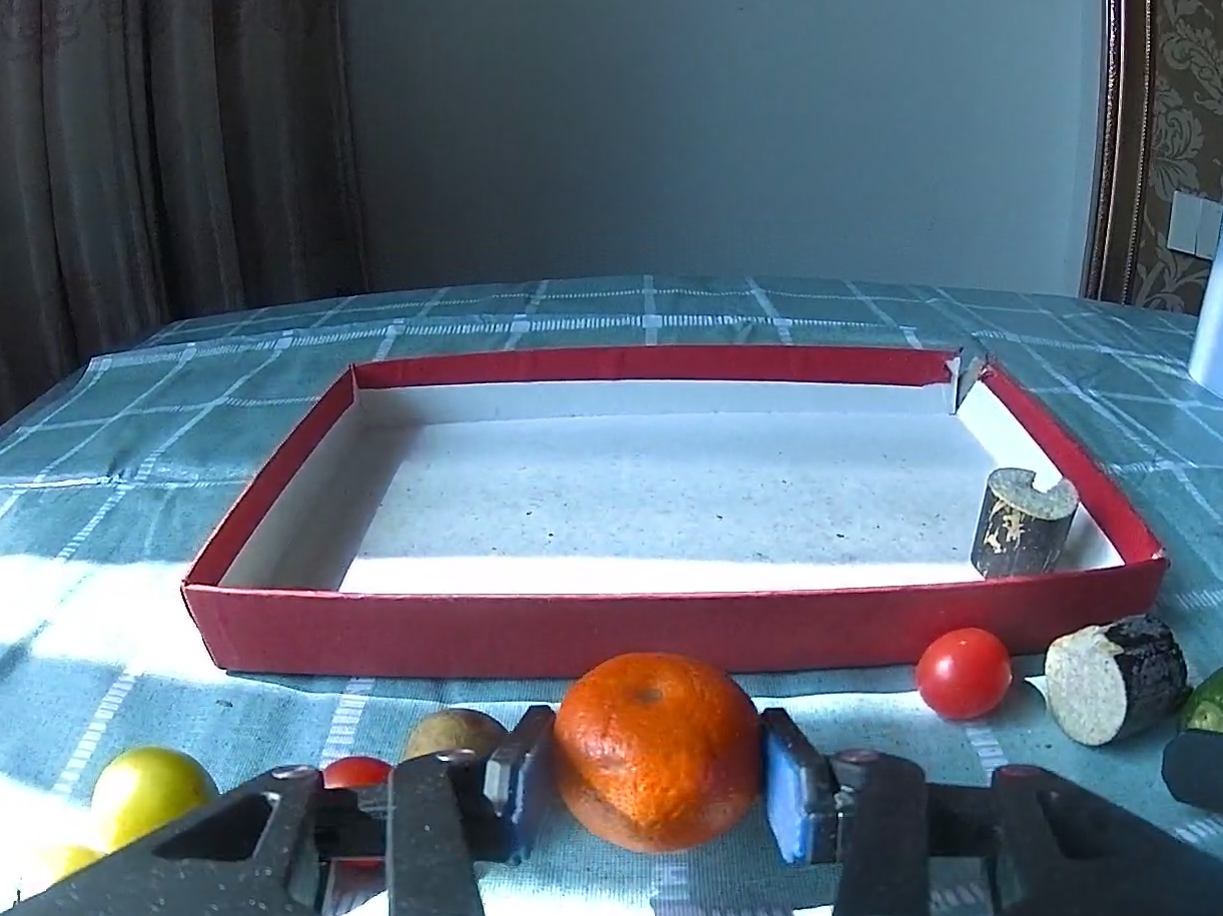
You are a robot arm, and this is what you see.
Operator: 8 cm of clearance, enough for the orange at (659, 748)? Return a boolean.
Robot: true
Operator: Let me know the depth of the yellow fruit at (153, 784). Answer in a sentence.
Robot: The camera's distance to the yellow fruit at (153, 784) comes out to 13.5 cm.
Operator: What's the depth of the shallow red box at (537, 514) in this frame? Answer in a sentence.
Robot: In this image, the depth of the shallow red box at (537, 514) is roughly 28.3 cm.
